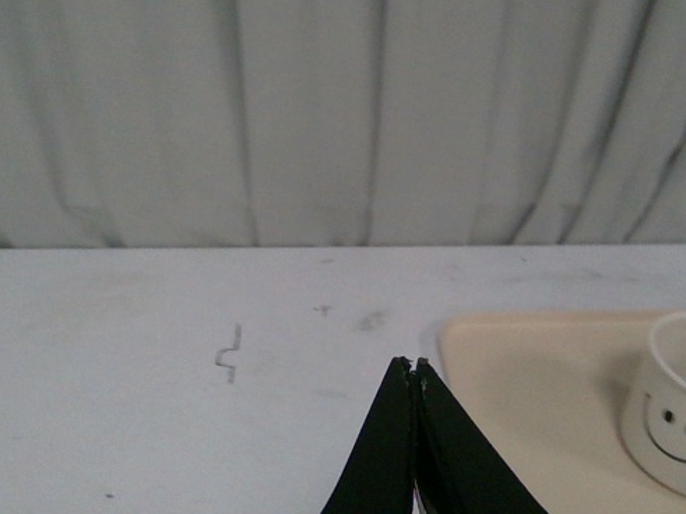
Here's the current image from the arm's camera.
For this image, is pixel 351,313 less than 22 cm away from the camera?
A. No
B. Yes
A. No
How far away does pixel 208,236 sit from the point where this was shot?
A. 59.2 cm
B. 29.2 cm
A. 59.2 cm
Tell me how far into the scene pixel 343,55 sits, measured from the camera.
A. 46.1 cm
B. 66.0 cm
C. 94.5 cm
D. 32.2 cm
A. 46.1 cm
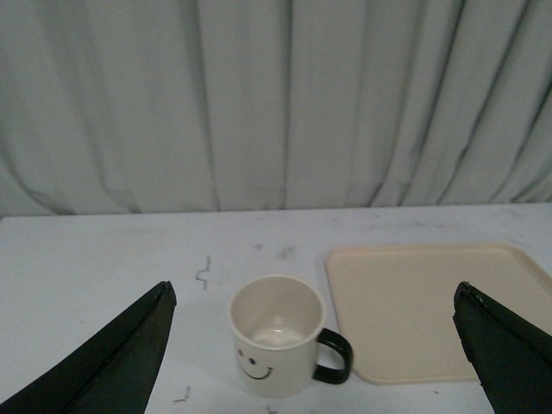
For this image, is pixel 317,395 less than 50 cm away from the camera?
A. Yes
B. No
A. Yes
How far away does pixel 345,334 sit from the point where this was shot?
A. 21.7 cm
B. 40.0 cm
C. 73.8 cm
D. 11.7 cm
B. 40.0 cm
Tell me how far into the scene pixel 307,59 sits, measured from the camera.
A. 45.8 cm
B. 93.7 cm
A. 45.8 cm
